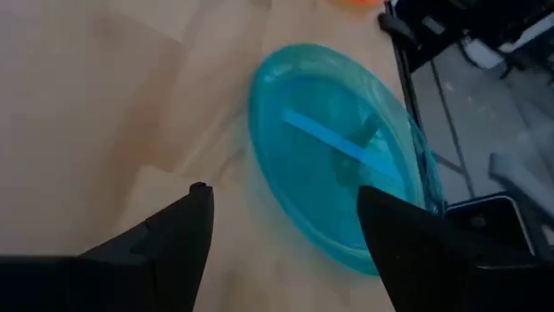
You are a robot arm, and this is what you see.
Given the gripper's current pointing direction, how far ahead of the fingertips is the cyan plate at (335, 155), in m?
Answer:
0.079 m
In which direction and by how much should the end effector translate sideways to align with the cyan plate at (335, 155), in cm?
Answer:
right: 3.5 cm
